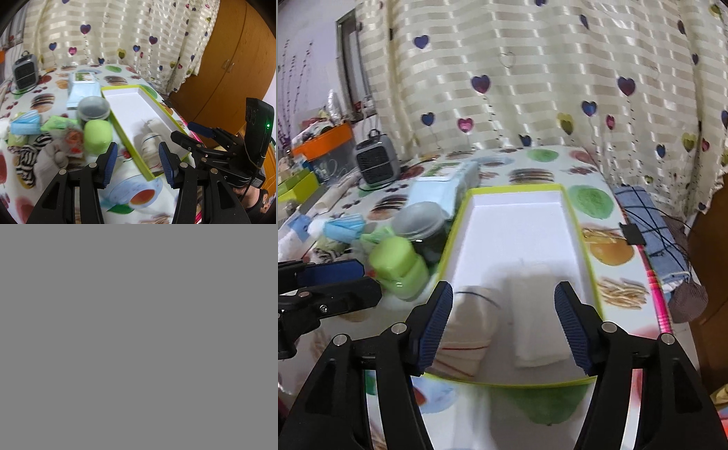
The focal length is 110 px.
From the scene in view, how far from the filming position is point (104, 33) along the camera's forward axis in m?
0.421

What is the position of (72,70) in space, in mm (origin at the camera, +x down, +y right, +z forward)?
(-226, -316, 408)

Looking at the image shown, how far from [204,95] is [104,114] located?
92.6cm

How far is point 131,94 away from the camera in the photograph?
378 millimetres

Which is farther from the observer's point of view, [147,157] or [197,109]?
[197,109]

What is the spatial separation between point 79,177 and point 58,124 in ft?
0.561

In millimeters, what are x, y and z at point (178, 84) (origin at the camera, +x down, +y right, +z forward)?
(-313, 378, 916)

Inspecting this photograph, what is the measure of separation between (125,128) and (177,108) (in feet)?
3.117

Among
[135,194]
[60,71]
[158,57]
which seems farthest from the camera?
[158,57]

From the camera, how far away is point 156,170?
0.165m

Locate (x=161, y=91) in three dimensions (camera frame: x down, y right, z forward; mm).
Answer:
(-239, 219, 967)

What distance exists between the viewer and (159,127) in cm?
28.7

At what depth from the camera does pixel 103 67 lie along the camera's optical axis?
0.510 m

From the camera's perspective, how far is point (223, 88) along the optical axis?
636 mm

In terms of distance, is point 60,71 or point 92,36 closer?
point 60,71

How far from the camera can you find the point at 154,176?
159mm

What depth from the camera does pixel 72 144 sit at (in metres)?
0.163

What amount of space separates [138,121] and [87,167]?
227mm

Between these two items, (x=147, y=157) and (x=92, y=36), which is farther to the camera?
(x=92, y=36)

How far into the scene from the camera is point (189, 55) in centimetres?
70.0

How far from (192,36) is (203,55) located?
0.712 feet

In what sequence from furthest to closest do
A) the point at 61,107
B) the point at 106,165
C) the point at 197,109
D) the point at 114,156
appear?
1. the point at 197,109
2. the point at 61,107
3. the point at 114,156
4. the point at 106,165

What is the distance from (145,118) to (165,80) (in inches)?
29.26
